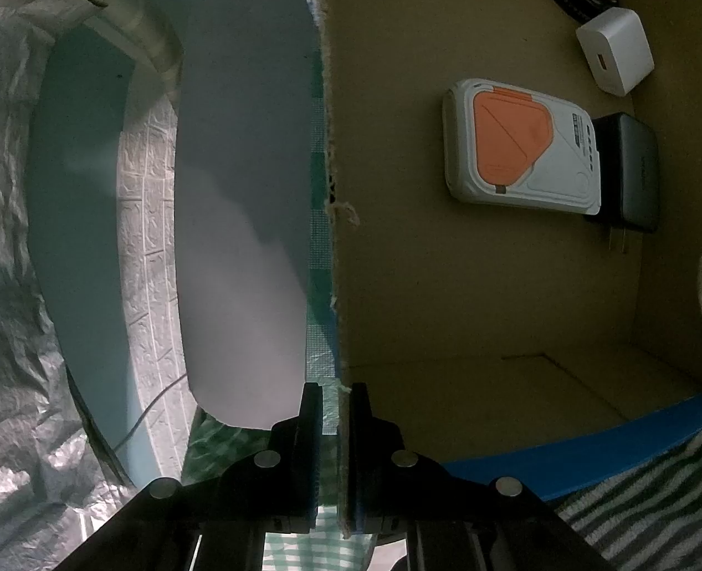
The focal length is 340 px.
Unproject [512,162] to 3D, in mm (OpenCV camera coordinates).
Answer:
(74, -56, 135)

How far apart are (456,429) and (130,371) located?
528 millimetres

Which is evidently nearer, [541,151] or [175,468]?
[541,151]

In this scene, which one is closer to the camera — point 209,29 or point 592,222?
point 209,29

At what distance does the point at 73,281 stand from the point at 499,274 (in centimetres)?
45.7

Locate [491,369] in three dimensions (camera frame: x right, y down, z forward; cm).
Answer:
(7.3, 4.2, 16.0)

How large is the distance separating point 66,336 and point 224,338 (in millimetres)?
322

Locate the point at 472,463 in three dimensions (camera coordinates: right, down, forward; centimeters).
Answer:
(4.0, 5.6, 9.3)

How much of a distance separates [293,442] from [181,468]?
28.18 inches

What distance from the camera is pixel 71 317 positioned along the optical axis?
32.3cm

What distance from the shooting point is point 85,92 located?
282 mm

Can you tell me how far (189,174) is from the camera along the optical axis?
0.504 ft

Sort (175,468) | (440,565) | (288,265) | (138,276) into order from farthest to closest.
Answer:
(175,468)
(138,276)
(288,265)
(440,565)

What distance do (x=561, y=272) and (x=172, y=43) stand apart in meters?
0.387

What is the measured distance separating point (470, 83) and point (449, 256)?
0.086 m

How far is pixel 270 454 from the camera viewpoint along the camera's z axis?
7.6cm

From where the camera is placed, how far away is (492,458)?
9.5 cm

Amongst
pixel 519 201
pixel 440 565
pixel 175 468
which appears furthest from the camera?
pixel 175 468

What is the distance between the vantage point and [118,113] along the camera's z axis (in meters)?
0.365

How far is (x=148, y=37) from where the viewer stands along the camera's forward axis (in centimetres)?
21.2

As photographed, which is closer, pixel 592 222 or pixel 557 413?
pixel 557 413

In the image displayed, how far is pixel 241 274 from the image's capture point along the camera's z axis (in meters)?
0.166

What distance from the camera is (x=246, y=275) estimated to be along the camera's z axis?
0.546 feet
